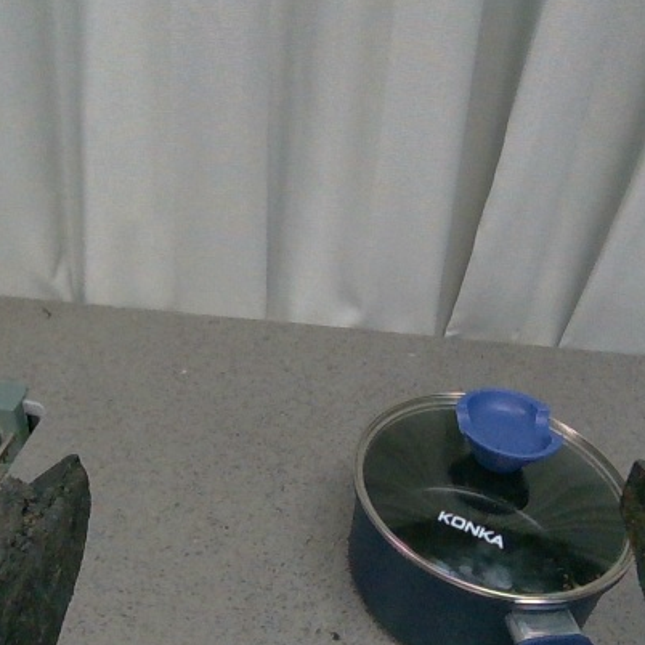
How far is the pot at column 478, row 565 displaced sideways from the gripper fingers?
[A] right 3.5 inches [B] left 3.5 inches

A

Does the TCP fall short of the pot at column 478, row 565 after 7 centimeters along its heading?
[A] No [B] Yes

B

